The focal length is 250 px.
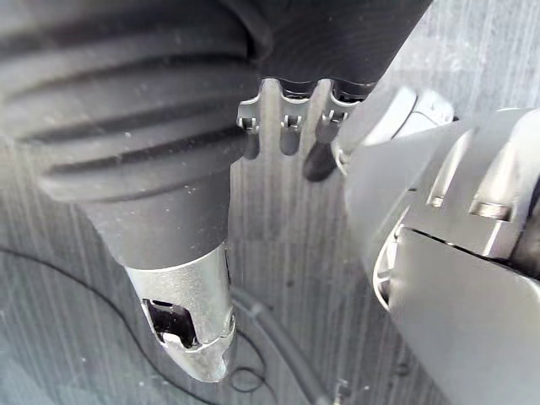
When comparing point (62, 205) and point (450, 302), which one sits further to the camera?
point (62, 205)

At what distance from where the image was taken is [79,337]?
880 mm

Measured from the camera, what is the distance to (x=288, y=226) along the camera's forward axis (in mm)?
687

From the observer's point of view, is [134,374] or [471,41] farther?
[134,374]

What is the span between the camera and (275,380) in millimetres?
827

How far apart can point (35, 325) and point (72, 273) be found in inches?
11.91

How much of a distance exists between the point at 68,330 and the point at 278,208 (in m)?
0.845

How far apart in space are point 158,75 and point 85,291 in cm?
99.6

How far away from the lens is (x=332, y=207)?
2.153 feet

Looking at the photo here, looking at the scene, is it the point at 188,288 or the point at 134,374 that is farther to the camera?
the point at 134,374

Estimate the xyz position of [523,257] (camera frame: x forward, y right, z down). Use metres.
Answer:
(0.081, 0.084, 0.014)

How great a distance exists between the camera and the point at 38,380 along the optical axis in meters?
0.974

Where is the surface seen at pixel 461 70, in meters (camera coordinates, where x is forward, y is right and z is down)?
(0.544, 0.425, -0.306)

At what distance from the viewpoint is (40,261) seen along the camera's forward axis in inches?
32.04

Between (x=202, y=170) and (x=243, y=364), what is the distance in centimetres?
92.0

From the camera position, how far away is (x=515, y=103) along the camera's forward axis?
0.545m

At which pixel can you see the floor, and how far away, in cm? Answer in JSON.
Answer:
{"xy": [270, 252], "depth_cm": 71.5}

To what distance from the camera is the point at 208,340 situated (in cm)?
8.0
